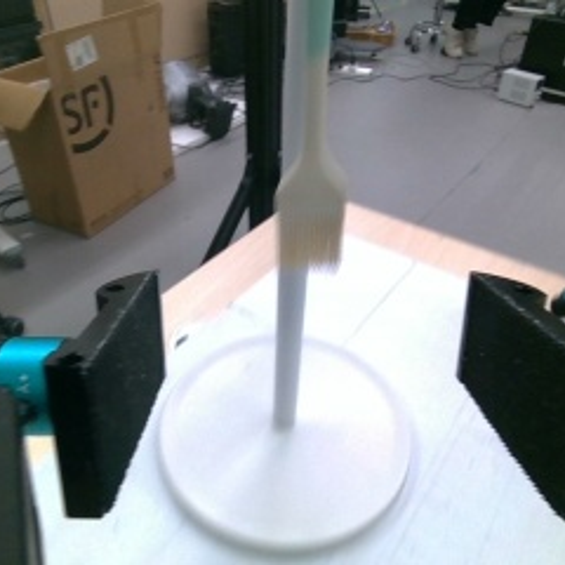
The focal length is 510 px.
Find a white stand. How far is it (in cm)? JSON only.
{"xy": [286, 488], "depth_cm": 38.3}
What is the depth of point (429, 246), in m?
0.681
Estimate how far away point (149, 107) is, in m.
1.850
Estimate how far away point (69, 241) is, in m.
1.791
